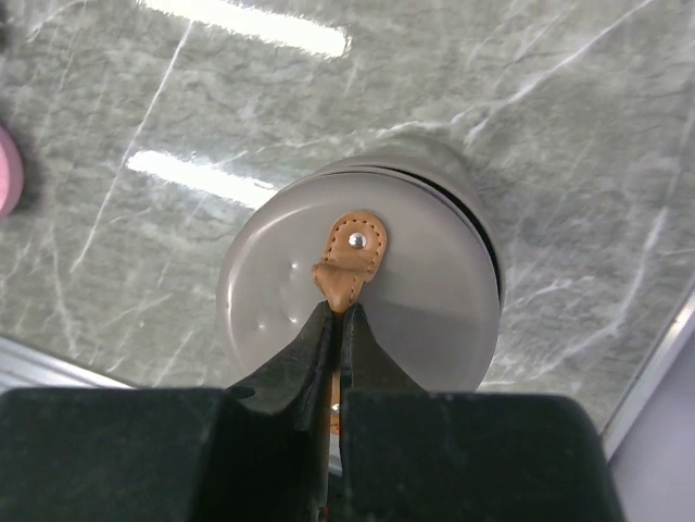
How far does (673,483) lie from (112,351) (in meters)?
0.52

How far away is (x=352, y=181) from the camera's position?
0.14 m

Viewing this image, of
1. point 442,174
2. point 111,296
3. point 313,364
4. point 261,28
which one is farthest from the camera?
point 111,296

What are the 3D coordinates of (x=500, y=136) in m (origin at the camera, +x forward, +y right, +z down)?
(0.296, 0.101, -0.085)

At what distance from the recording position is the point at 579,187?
0.974 feet

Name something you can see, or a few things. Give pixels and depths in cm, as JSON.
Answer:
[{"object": "tan leather strap", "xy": [352, 257], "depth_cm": 14.0}]

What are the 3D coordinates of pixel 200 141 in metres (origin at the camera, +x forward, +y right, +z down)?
(0.341, -0.124, -0.093)

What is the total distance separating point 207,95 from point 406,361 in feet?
0.89

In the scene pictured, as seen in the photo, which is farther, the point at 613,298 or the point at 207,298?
the point at 207,298

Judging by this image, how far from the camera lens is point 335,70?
0.30 metres

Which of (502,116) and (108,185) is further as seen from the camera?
(108,185)

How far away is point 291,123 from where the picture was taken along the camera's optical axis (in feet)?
1.05

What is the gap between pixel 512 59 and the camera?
0.28m

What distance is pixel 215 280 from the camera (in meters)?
0.38

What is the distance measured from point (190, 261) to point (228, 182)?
0.08 m

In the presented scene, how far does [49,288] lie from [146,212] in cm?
15.0

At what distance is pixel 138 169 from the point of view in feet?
1.18

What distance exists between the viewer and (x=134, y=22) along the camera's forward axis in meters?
0.32
